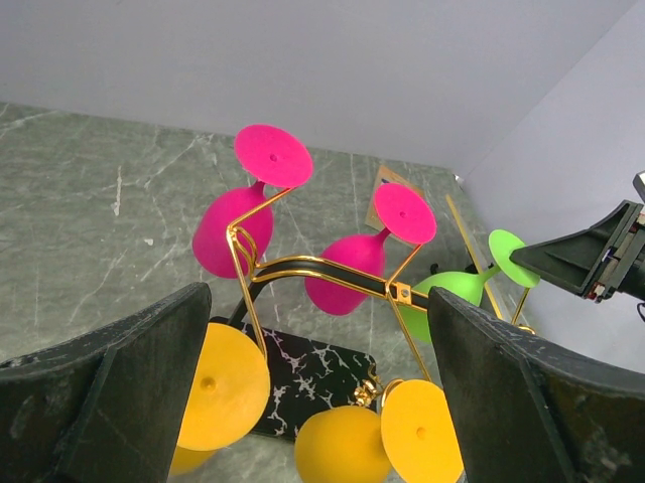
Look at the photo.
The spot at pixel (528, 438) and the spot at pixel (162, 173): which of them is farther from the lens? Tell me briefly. the spot at pixel (162, 173)
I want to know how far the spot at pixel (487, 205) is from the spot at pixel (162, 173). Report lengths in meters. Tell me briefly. Somewhere around 0.800m.
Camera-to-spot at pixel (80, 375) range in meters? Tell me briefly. Roughly 0.071m from the viewpoint.
